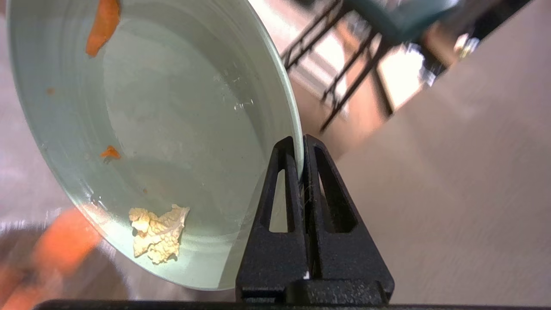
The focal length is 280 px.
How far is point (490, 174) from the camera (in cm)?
39.1
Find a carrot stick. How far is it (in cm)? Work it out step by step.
Location: (103, 26)
Endpoints: (93, 24), (114, 31)
Apparent size = √((114 − 93)² + (31 − 24)²) = 22 px
Real size ≈ 1.3 cm
Depth = focal length × real size / apparent size = 280 × 1.3 / 22 = 16.5 cm
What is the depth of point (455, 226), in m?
0.385
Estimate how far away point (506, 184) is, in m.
0.361
